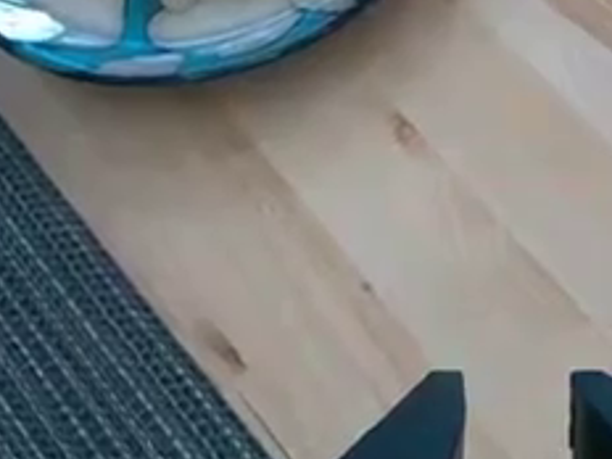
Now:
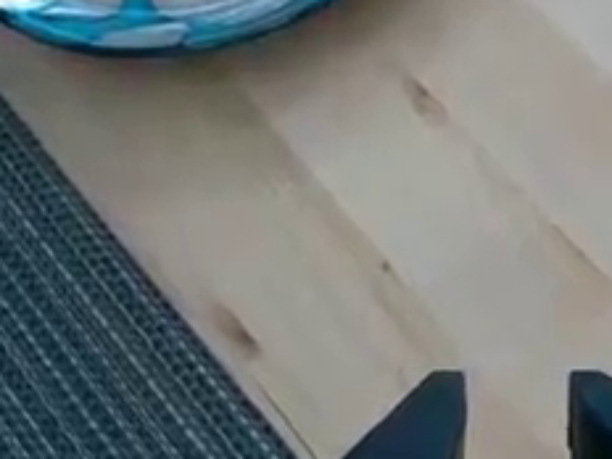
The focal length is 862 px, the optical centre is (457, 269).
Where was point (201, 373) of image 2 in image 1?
[188, 385]
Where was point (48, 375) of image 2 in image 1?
[40, 386]
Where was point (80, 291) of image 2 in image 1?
[73, 306]
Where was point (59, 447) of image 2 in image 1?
[49, 454]
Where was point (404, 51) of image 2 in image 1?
[387, 85]
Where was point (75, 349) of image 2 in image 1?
[66, 361]
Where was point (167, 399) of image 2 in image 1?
[155, 410]
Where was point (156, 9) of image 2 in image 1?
[153, 41]
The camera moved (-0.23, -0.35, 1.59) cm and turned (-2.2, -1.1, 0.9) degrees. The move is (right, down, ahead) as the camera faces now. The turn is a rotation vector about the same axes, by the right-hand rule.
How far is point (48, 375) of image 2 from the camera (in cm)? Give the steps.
Match in image 1: (40, 386)
Lens distortion: small
With the camera's turn undone = (40, 386) rotated by (2.2, 1.1, -0.9) degrees = (64, 358)
Parallax in y = 358 - 375 = -17 px
Pixels from centre = 358 - 269 = 89 px
Depth = (focal length * move down - pixels from centre * move ahead) / parallax = (862 * (-0.35) - 89 * 1.59) / (-17) = (-301.7 - 141.51) / (-17) = -443.21 / (-17) = 26.1 cm
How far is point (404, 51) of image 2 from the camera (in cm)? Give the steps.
Match in image 1: (387, 85)
Lens distortion: small
With the camera's turn undone = (387, 85) rotated by (2.2, 1.1, -0.9) degrees = (400, 51)
Parallax in x = 400 - 404 = -4 px, too small to triangulate
Depth by eye ~ 28.6 cm
